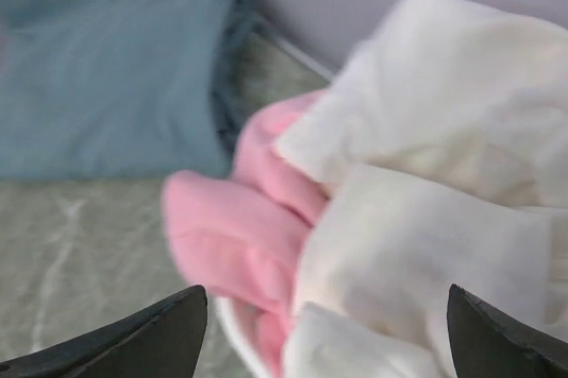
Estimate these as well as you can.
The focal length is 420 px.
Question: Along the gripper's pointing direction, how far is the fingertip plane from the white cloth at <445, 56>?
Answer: 12.0 cm

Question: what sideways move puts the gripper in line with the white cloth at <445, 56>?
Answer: right 5.6 cm

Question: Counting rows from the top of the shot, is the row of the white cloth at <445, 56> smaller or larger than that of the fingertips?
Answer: smaller

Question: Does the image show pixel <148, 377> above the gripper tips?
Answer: no

